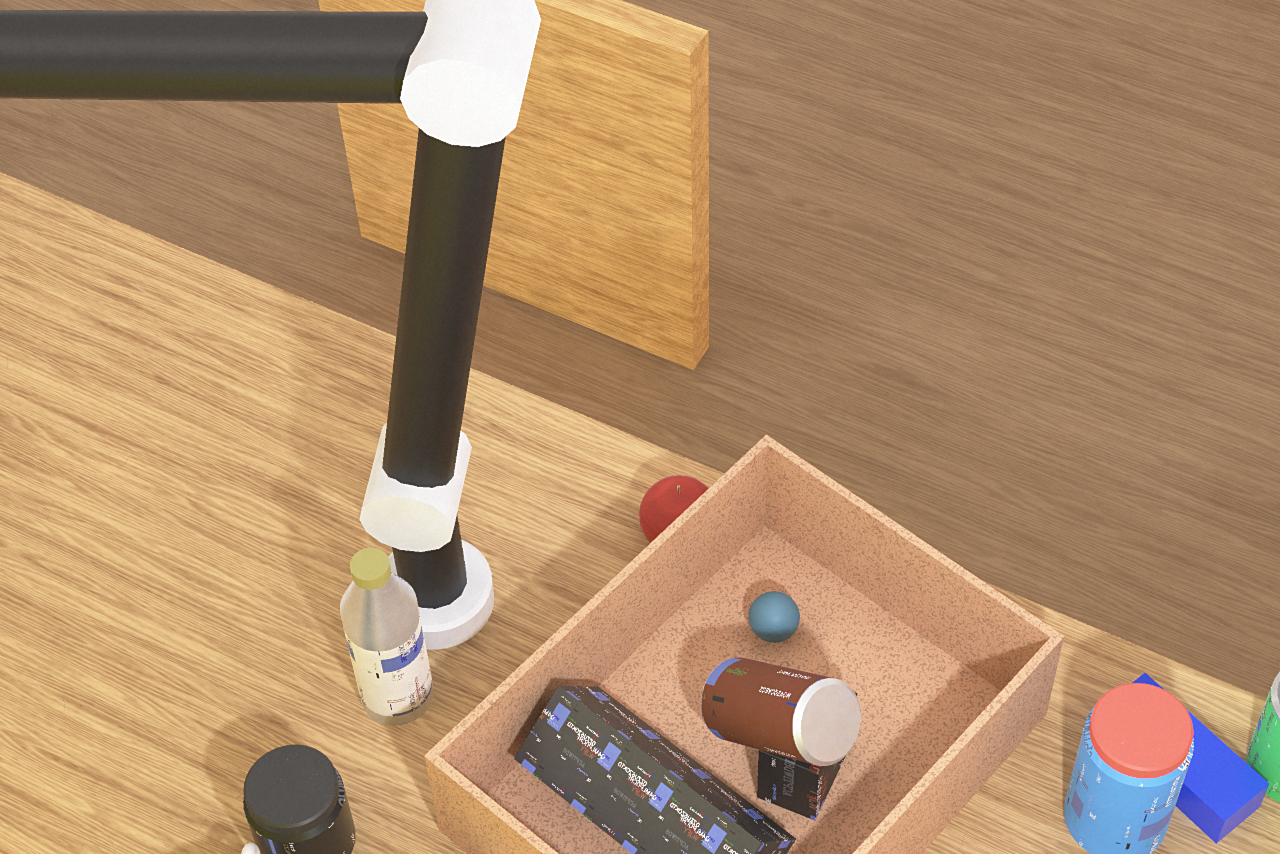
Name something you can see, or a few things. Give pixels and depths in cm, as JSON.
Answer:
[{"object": "jar", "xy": [1129, 770], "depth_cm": 166.4}]

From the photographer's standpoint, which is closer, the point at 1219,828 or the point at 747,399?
the point at 1219,828

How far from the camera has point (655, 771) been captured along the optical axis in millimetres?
1724

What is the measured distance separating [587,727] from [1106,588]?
55.26 inches

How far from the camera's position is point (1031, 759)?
72.09 inches

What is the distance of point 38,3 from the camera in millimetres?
3739

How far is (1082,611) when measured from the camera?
2.974m

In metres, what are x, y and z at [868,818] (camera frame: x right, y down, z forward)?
(0.181, 0.309, 1.799)

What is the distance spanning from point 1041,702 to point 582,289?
1515 millimetres

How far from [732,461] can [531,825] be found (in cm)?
137.6

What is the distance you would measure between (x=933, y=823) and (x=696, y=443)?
1.434m

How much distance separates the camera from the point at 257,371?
2.095m

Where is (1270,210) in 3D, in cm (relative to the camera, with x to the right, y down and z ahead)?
(94.0, -32.3, 339.3)

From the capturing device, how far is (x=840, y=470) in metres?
3.122

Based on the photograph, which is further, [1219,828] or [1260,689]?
[1260,689]

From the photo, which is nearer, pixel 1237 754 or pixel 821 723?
pixel 821 723

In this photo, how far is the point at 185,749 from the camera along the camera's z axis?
73.08 inches

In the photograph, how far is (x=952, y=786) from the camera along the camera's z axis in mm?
1742
